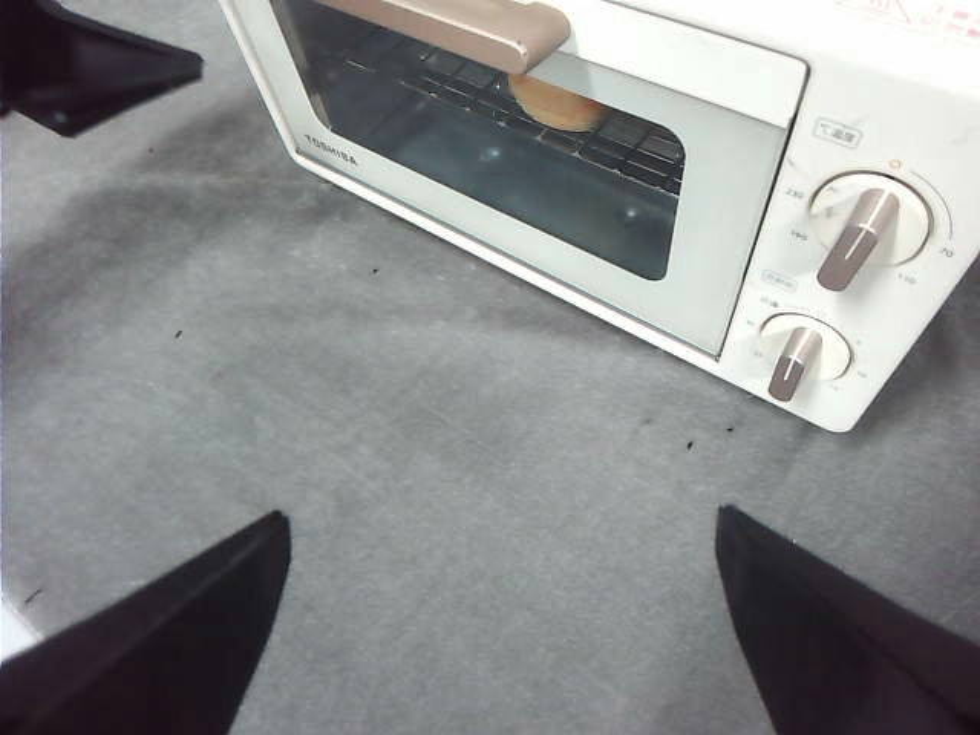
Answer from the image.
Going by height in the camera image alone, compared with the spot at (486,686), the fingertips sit higher.
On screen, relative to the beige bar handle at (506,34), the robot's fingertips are lower.
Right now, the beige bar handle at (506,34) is 176 millimeters from the gripper tips.
